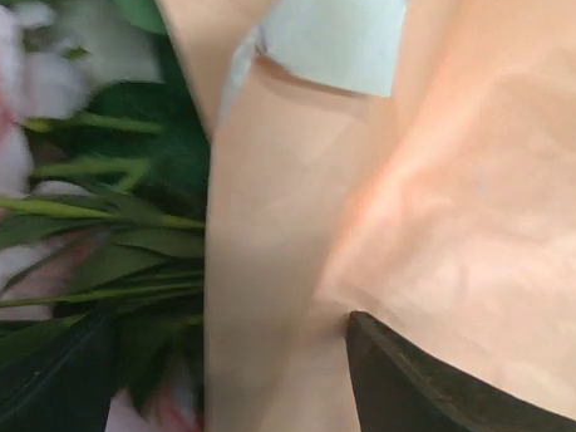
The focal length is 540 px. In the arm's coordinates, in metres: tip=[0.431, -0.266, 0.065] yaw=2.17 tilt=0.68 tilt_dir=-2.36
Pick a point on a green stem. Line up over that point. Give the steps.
Green stem: at (32, 302)
Going straight down, the gripper lands at: (235, 319)
Offset right in the image ≈ -0.049 m
Offset up in the image ≈ 0.008 m
Image right, in the arm's axes = (cos(yaw), sin(yaw)) = (cos(2.17), sin(2.17)) = (-0.564, 0.826)
Image up, in the arm's axes = (-sin(yaw), cos(yaw)) = (-0.826, -0.564)
Move = offset right × image right + offset up × image up = -0.049 × (-0.564, 0.826) + 0.008 × (-0.826, -0.564) = (0.021, -0.045) m
Goal = tip + move = (0.431, -0.266) + (0.021, -0.045) = (0.452, -0.311) m
Length of the move = √(0.021² + (-0.045)²) = 0.050 m
Already lined up (within 0.02 m)? 0.050 ≥ 0.02, so no
